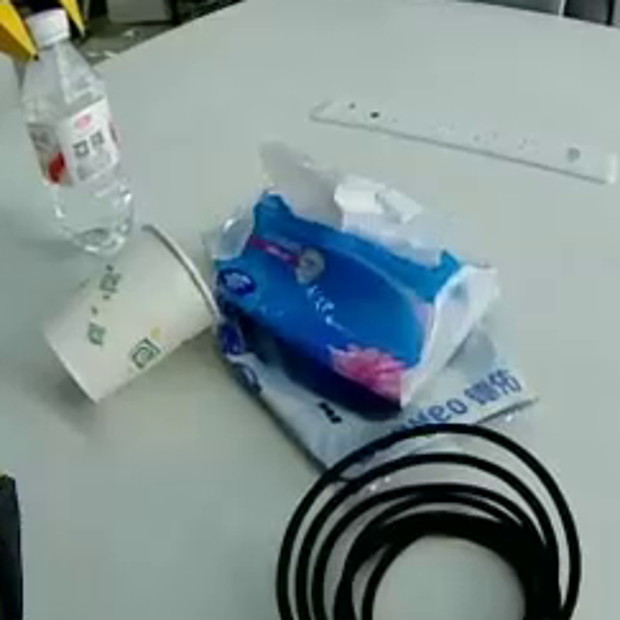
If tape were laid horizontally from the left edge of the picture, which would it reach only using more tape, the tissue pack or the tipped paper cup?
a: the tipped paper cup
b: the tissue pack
b: the tissue pack

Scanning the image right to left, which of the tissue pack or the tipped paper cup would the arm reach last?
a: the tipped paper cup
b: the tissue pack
a: the tipped paper cup

